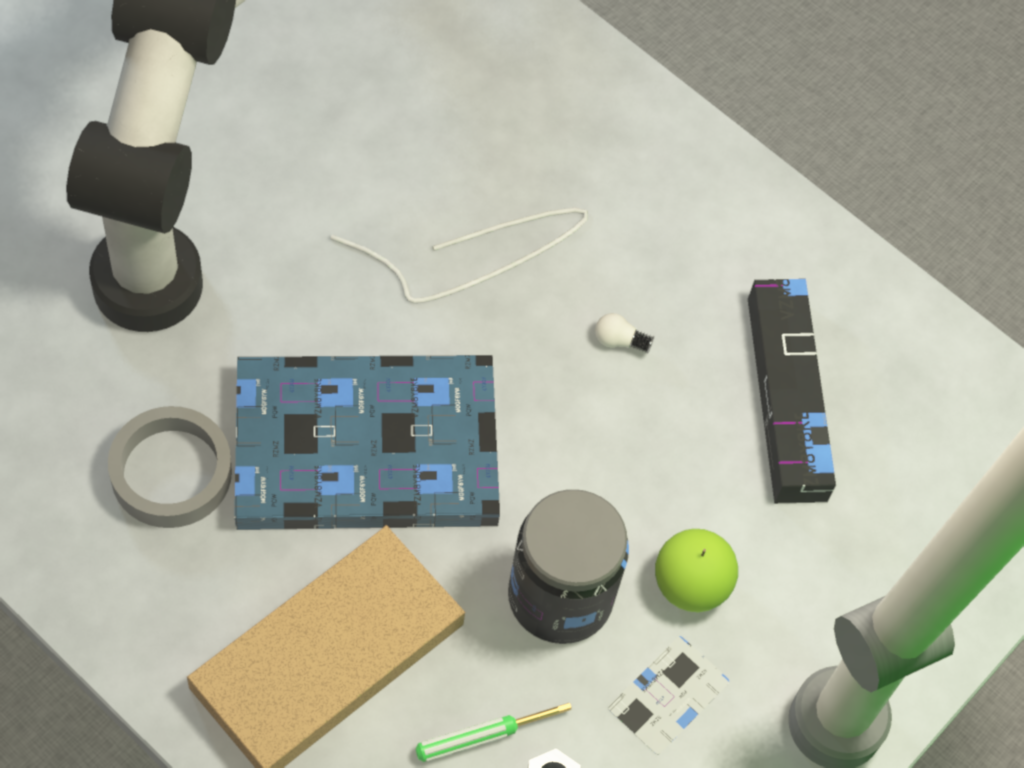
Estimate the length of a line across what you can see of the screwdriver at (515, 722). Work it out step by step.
Actual span ≈ 12.4 cm
Opposite edges: (417, 753), (570, 706)
Span in the image = √((570 - 417)² + (753 - 706)²) = 160 px
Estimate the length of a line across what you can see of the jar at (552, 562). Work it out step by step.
Actual span ≈ 8.2 cm
Opposite edges: (514, 553), (621, 579)
Span in the image = √((621 - 514)² + (579 - 553)²) = 110 px
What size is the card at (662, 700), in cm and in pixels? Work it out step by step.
Actual span ≈ 8.5 cm
Opposite edges: (632, 731), (705, 658)
Span in the image = √((705 - 632)² + (731 - 658)²) = 103 px
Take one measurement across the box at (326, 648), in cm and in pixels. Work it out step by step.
Actual span ≈ 19.9 cm
Opposite edges: (224, 730), (426, 570)
Span in the image = √((426 - 224)² + (730 - 570)²) = 258 px
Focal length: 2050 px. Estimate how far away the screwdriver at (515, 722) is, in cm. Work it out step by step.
Depth = focal length × actual span / span in the image = 2050 × 12.4 / 160 = 158.9 cm
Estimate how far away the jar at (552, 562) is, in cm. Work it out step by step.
Depth = focal length × actual span / span in the image = 2050 × 8.2 / 110 = 152.8 cm
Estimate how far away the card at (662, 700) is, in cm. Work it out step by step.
Depth = focal length × actual span / span in the image = 2050 × 8.5 / 103 = 169.2 cm
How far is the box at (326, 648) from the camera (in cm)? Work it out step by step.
Depth = focal length × actual span / span in the image = 2050 × 19.9 / 258 = 158.1 cm
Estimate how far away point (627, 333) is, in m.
1.723
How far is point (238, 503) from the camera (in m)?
1.624
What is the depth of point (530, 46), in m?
1.884
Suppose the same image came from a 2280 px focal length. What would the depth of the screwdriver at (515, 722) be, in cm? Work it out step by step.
Depth = focal length × actual span / span in the image = 2280 × 12.4 / 160 = 176.7 cm
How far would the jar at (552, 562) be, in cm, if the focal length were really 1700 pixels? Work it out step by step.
Depth = focal length × actual span / span in the image = 1700 × 8.2 / 110 = 126.7 cm
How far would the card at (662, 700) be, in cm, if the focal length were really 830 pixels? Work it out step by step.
Depth = focal length × actual span / span in the image = 830 × 8.5 / 103 = 68.5 cm
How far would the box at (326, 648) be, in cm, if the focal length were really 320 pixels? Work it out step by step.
Depth = focal length × actual span / span in the image = 320 × 19.9 / 258 = 24.7 cm
